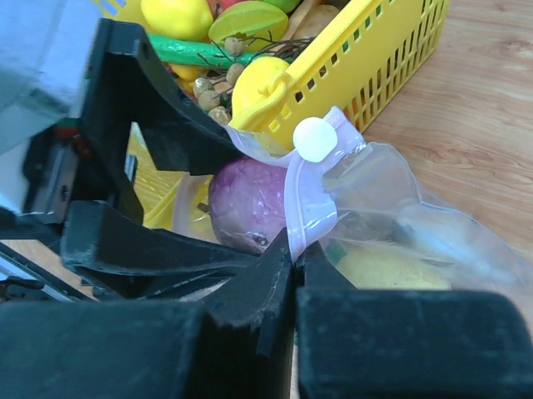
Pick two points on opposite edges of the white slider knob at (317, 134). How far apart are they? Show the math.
Real span ≈ 1.7 cm
Edges: (298, 154), (329, 123)
Span in the image = √((329 - 298)² + (154 - 123)²) = 44 px
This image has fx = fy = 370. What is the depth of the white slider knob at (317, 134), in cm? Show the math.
Distance from the camera = focal length × real span / span in the image = 370 × 1.7 / 44 = 14.3 cm
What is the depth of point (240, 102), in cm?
34.4
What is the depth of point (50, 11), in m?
0.090
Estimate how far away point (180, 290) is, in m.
0.192
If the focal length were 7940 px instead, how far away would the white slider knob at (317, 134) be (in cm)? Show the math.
Distance from the camera = focal length × real span / span in the image = 7940 × 1.7 / 44 = 306.8 cm
